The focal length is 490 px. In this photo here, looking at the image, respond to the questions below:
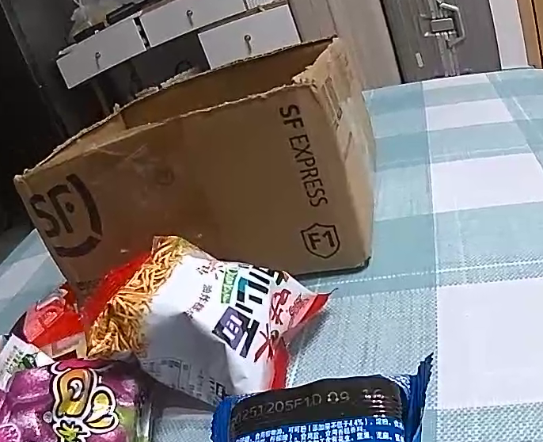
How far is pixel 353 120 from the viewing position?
29.2 centimetres

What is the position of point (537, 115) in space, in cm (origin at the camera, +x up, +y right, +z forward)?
(10.8, 23.1, 38.4)

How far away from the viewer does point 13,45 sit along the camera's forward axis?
1960mm

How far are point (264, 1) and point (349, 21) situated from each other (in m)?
0.336

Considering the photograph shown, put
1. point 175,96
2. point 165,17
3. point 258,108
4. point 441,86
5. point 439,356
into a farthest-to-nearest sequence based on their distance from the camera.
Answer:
1. point 165,17
2. point 441,86
3. point 175,96
4. point 258,108
5. point 439,356

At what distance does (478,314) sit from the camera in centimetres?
19.8

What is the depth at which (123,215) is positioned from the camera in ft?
0.909

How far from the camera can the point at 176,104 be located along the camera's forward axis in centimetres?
42.6

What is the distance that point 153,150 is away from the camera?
9.97 inches

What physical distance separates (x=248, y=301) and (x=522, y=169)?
0.225 meters

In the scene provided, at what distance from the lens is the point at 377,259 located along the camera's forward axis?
0.854ft

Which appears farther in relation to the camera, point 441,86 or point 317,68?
point 441,86

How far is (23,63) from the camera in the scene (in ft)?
6.575

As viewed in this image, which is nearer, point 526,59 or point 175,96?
point 175,96

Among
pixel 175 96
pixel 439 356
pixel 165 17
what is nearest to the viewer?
pixel 439 356

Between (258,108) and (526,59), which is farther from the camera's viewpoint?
(526,59)

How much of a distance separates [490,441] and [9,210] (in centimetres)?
289.9

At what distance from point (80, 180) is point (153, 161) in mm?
51

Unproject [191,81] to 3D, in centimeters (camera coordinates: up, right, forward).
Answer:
(12.5, -7.0, 41.5)

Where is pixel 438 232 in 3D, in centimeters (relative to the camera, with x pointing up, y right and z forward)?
(-0.4, 9.5, 26.6)

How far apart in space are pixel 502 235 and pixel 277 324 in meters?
0.140

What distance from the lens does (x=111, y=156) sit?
0.853 feet

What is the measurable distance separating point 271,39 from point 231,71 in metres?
1.582
